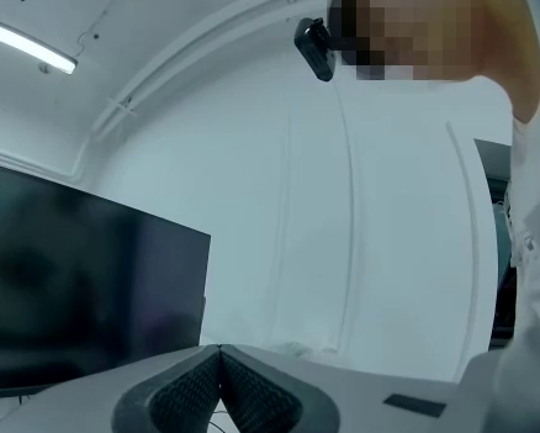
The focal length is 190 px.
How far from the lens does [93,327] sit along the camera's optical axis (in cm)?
19.2

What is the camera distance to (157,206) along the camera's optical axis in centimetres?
132.8

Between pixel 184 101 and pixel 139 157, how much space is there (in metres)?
0.758

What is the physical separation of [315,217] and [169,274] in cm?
64.6

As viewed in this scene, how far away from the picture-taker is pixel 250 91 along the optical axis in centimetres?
128.6

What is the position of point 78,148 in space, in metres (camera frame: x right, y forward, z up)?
(-2.642, 1.798, 1.176)

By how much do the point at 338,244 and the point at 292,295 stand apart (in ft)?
0.930

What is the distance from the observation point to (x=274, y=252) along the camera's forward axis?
0.860 meters

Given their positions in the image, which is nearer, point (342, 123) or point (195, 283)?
point (195, 283)

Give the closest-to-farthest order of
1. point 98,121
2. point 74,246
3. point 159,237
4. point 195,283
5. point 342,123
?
point 74,246
point 159,237
point 195,283
point 342,123
point 98,121

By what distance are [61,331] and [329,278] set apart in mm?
832

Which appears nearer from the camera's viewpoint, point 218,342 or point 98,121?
point 218,342

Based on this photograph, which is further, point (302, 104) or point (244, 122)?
point (244, 122)

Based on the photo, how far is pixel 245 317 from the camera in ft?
2.625

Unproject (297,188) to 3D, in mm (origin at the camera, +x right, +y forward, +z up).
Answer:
(132, 915, 135)

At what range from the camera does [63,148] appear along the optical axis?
1.600m

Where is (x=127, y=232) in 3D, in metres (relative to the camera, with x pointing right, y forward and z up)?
(-0.271, 0.290, -0.021)

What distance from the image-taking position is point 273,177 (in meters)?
0.987

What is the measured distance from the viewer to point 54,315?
5.38 inches

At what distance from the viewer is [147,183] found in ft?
4.903

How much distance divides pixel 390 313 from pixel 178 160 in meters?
1.632

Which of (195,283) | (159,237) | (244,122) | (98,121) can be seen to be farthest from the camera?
(98,121)

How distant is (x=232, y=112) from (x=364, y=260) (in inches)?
49.09
